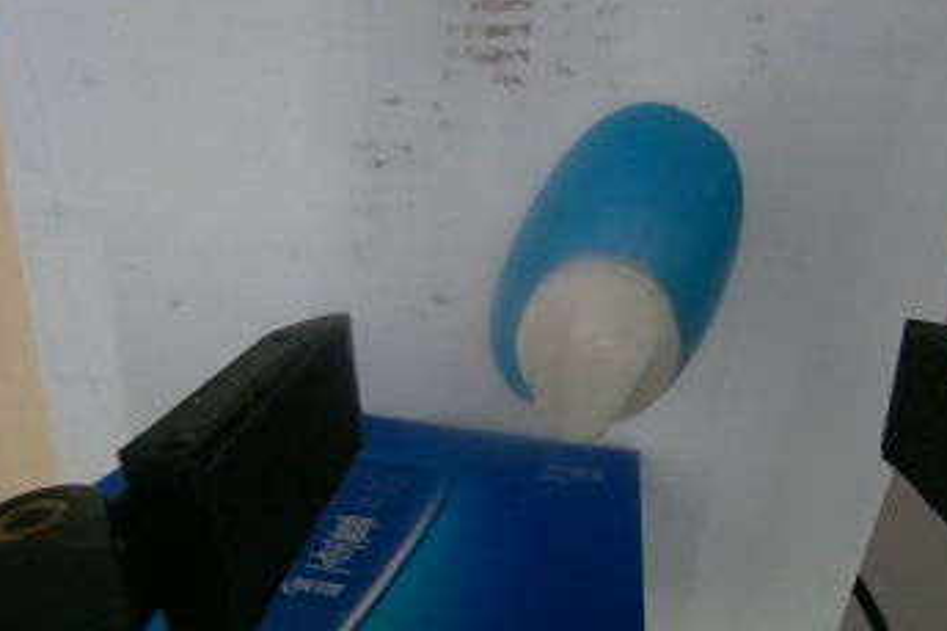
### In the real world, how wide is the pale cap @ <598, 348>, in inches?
Looks like 1.4 inches.

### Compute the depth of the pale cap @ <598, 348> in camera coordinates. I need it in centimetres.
About 11.7 centimetres.

